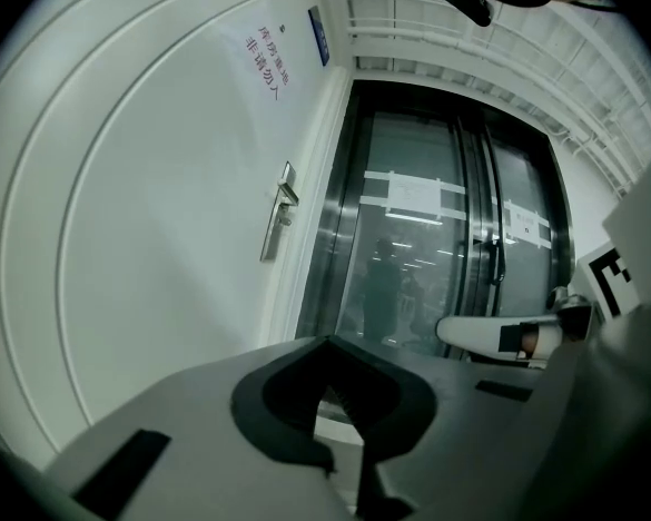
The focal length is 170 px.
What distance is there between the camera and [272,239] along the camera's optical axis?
50.4cm

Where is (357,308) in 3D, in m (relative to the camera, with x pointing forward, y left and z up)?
(0.906, -0.179, -0.270)

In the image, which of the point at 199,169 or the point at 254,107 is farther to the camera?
the point at 254,107

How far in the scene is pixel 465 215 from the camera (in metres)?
0.816

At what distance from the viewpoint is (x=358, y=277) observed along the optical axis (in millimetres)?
921

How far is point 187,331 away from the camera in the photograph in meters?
0.261

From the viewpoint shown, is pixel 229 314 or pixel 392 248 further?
pixel 392 248

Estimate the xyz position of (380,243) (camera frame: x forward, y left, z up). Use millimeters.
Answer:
(915, -307, 97)

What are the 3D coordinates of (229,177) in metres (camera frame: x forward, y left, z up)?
(0.301, 0.201, 0.173)

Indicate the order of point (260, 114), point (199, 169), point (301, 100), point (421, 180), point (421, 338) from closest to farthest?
point (199, 169), point (260, 114), point (301, 100), point (421, 338), point (421, 180)

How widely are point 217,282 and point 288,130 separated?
492mm

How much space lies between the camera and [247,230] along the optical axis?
398 mm

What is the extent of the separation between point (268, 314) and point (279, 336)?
10.9cm

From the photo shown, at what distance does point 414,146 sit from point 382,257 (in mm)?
813

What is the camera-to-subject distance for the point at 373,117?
1.003 metres

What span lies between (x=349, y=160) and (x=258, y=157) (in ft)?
2.391

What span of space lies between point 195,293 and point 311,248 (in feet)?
1.826

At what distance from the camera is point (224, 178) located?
288mm

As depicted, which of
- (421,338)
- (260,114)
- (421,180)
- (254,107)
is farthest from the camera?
(421,180)

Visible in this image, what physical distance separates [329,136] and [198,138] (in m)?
0.634

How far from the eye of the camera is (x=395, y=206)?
0.914 metres

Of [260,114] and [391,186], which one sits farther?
[391,186]

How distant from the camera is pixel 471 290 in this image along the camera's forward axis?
760 mm
